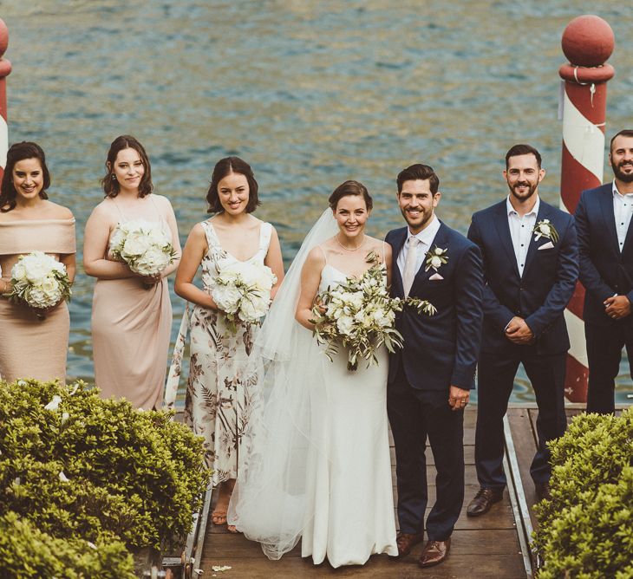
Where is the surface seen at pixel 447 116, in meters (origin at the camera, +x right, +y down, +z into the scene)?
(2.07, -2.72, 34.67)

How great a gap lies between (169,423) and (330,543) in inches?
50.8

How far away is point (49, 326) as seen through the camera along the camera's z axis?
13.8m

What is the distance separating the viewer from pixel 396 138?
109 ft

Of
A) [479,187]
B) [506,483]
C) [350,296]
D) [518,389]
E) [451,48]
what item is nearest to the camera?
[350,296]

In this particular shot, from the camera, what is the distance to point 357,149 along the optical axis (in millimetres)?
32442

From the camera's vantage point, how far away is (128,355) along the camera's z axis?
45.1 feet

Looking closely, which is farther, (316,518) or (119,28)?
(119,28)

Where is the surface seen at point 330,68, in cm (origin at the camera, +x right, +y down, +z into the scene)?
(26, -396, 3952)

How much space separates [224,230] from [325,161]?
1863 centimetres

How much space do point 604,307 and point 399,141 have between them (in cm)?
1952

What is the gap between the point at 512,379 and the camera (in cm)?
1309

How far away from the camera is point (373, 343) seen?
1185cm

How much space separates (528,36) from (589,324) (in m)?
28.9

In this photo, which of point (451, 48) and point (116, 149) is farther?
point (451, 48)

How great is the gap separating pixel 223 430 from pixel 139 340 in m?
1.02

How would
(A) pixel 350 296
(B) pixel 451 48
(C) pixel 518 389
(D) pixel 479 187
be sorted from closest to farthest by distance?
(A) pixel 350 296 → (C) pixel 518 389 → (D) pixel 479 187 → (B) pixel 451 48

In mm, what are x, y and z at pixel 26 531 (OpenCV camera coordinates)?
(-1178, 984, 8939)

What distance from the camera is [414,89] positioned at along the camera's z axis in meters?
37.1

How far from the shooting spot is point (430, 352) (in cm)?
1174

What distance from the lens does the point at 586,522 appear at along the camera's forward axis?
9428mm

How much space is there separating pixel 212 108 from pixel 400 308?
24.4m

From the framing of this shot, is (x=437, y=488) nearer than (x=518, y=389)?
Yes
